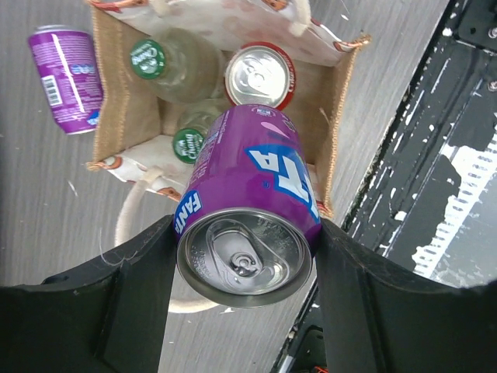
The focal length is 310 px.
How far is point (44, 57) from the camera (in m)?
0.32
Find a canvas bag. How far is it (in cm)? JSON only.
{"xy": [137, 127], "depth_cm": 30.0}
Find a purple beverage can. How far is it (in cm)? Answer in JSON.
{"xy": [247, 224], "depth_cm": 11.2}
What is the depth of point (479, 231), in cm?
38.2
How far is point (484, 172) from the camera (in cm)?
36.2
